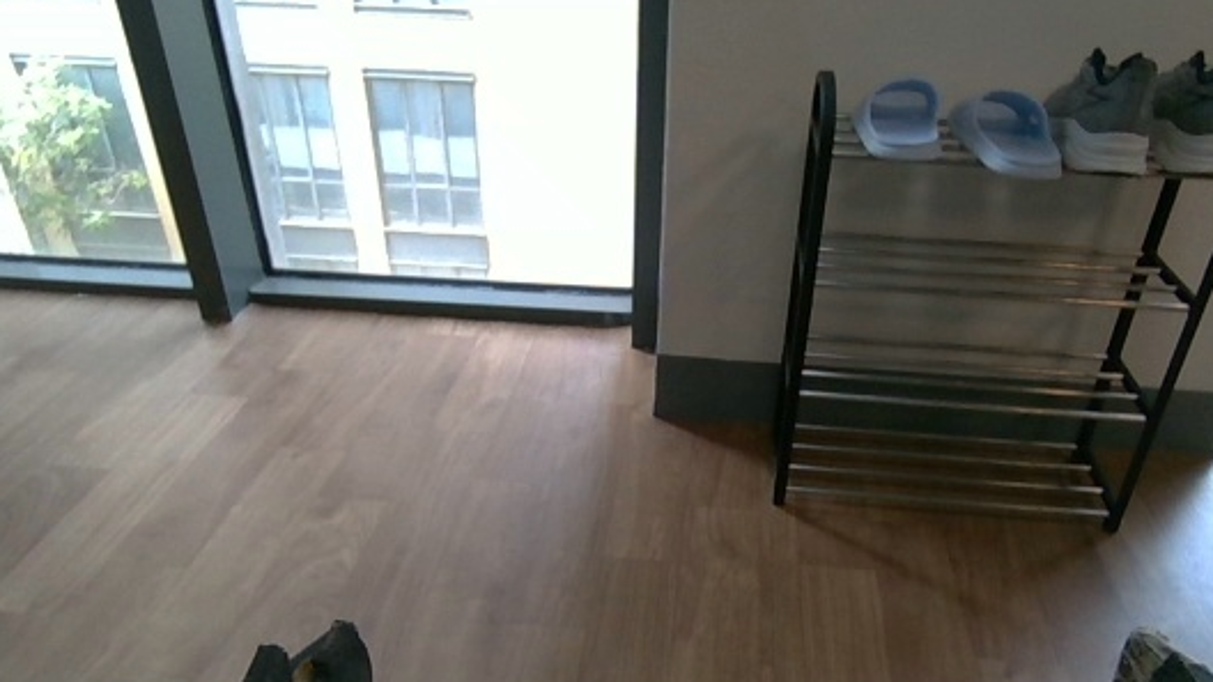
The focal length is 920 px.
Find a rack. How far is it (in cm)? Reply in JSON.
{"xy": [1074, 403], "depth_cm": 130.3}
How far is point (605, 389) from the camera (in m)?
1.47
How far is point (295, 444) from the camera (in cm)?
132.6
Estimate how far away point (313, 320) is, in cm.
168.7
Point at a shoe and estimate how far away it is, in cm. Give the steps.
Pixel: (1099, 111)
Opposite edges: (1092, 170), (1104, 58)
Span in pixels = √((1104 - 1092)² + (170 - 58)²) = 113 px
Physical span ≈ 12.9 cm
Depth = focal length · physical span / span in pixels = 920 · 12.9 / 113 = 105.0 cm
